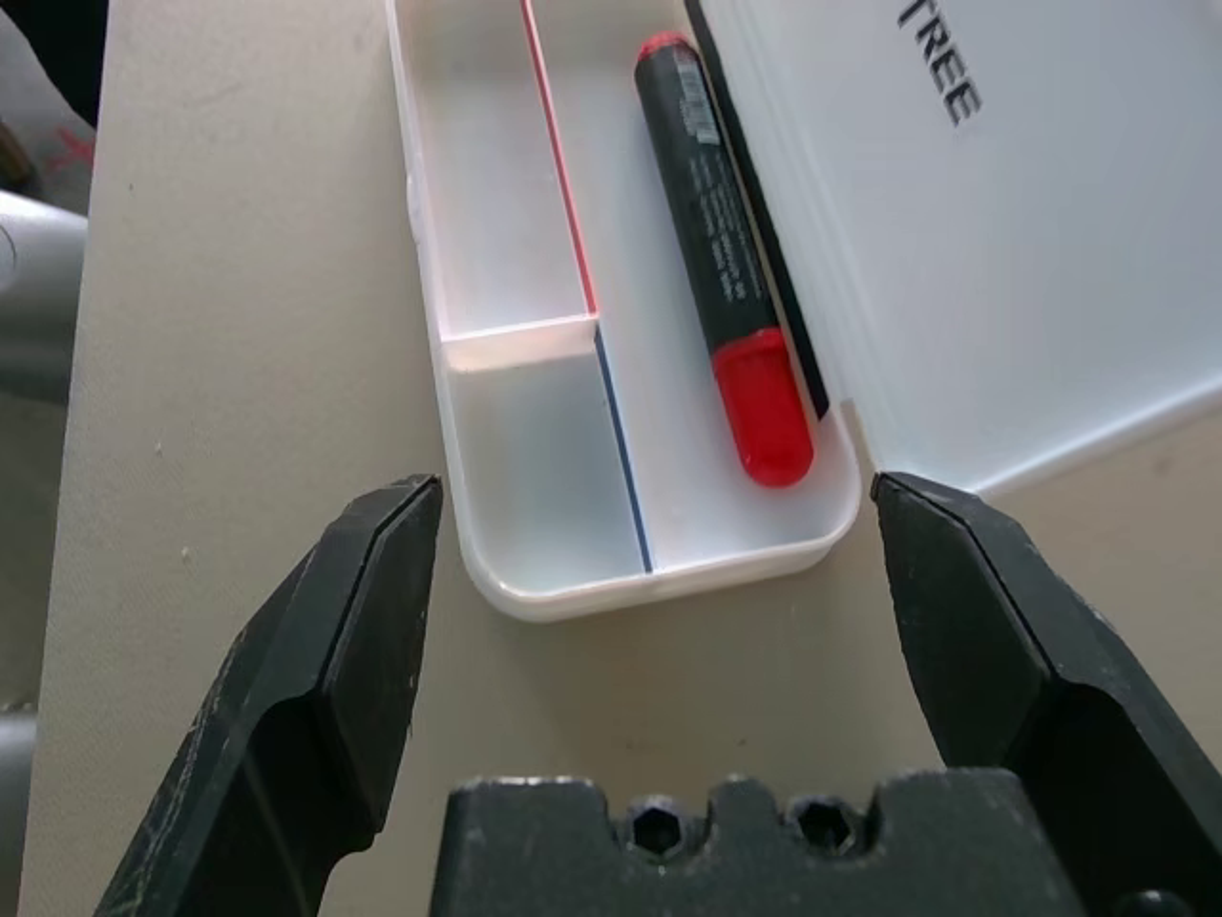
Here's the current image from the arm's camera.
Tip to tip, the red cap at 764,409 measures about 35 millimeters.
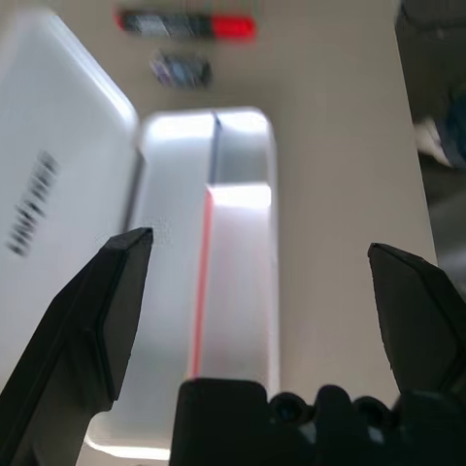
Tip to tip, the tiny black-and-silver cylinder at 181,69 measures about 48 millimeters.
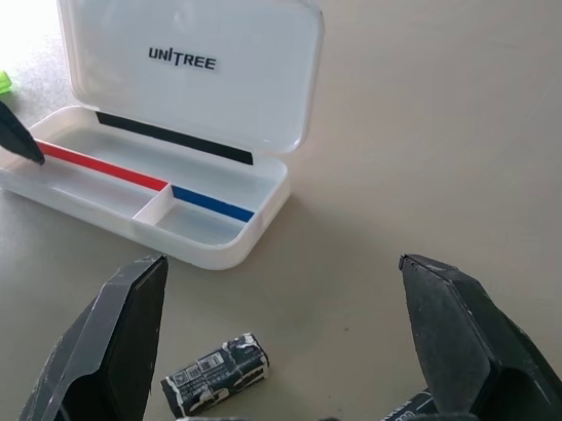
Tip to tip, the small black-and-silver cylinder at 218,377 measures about 43 millimeters.
